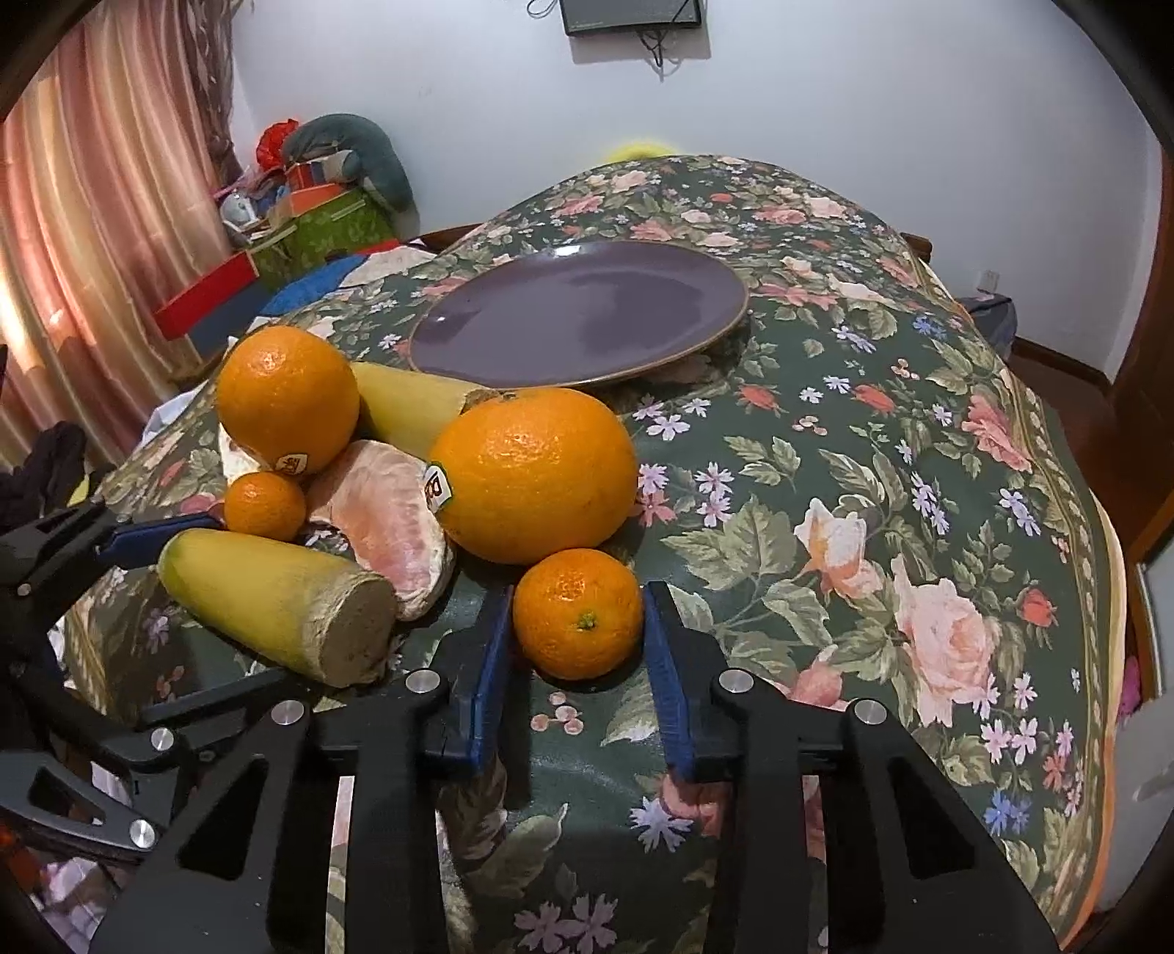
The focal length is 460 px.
**Edge to edge, how wide is the small mandarin at [577, 613], in m?**
0.032 metres wide.

**Compute the depth of the small mandarin at [577, 613] in camera coordinates. [m]**
The depth is 0.101 metres.

**Distance between the floral cloth at [842, 456] and the purple plate at [468, 330] please
[m]**
The distance is about 0.218 metres.

